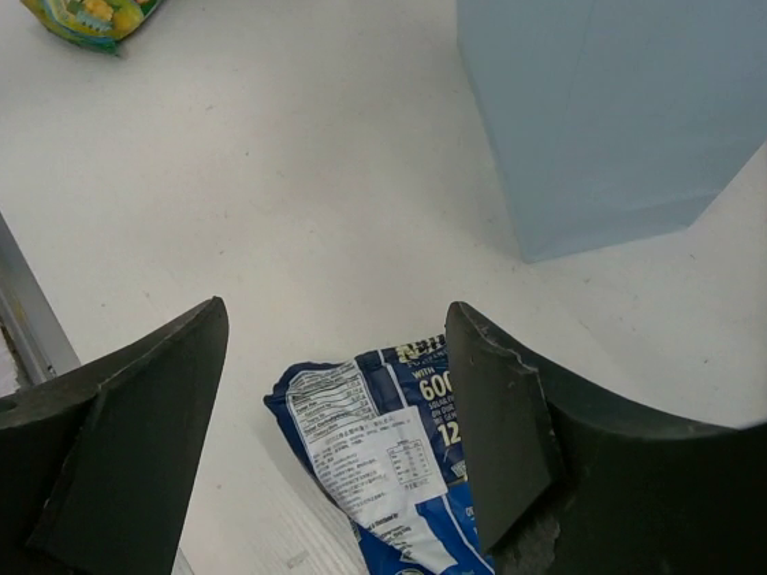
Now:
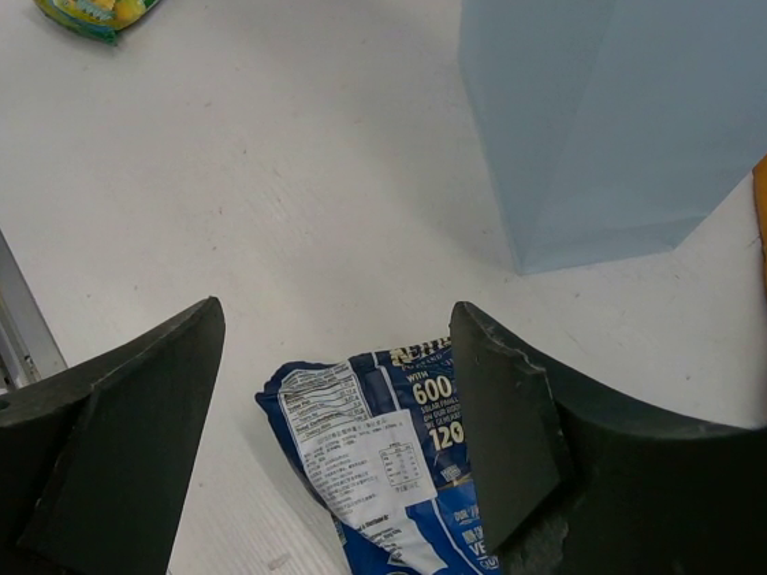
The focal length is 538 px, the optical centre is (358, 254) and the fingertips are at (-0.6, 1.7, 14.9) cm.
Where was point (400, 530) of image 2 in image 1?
[410, 528]
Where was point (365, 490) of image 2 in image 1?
[374, 489]
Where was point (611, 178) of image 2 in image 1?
[611, 162]
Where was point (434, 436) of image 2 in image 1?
[443, 431]
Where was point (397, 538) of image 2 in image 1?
[406, 536]
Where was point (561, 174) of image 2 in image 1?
[557, 161]
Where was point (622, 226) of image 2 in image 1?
[629, 209]
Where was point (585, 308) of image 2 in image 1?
[596, 294]
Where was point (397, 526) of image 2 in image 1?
[407, 524]
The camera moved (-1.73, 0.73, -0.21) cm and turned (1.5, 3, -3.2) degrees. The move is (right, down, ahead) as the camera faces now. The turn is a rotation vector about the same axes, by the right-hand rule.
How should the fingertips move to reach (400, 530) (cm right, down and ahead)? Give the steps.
In image 1: (410, 528)
Lens distortion: small
Corrected for the turn = (410, 528) rotated by (-1.5, -3, 3.2) degrees = (366, 547)
Shift in x = 366 - 400 = -34 px
Pixels from centre = 366 - 358 = 8 px
Depth = (focal length * move right - pixels from centre * move ahead) / shift = (538 * (-1.73) - 8 * (-0.21)) / (-34) = (-930.74 - (-1.68)) / (-34) = -929.06 / (-34) = 27.3 cm
Right of the camera ≈ 2.2 cm
Down from the camera ≈ 14.2 cm
From the fingertips = (right, down, depth) - fingertips = (2.2, 14.2, 27.3) - (-0.6, 1.7, 14.9) = (2.8, 12.5, 12.4) cm
Between the fingers? no
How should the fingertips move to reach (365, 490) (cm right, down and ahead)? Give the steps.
In image 1: (374, 489)
Lens distortion: small
Corrected for the turn = (374, 489) rotated by (-1.5, -3, 3.2) degrees = (332, 506)
Shift in x = 332 - 365 = -33 px
Pixels from centre = 332 - 358 = -26 px
Depth = (focal length * move right - pixels from centre * move ahead) / shift = (538 * (-1.73) - (-26) * (-0.21)) / (-33) = (-930.74 - 5.46) / (-33) = -936.2 / (-33) = 28.4 cm
Right of the camera = (x - centre x) * depth / focal length = (365 - 358) * 28.4 / 538 = 0.4 cm
Down from the camera = (y - centre y) * depth / focal length = (490 - 254) * 28.4 / 538 = 12.5 cm
From the fingertips = (right, down, depth) - fingertips = (0.4, 12.5, 28.4) - (-0.6, 1.7, 14.9) = (1.0, 10.8, 13.5) cm
Between the fingers? no
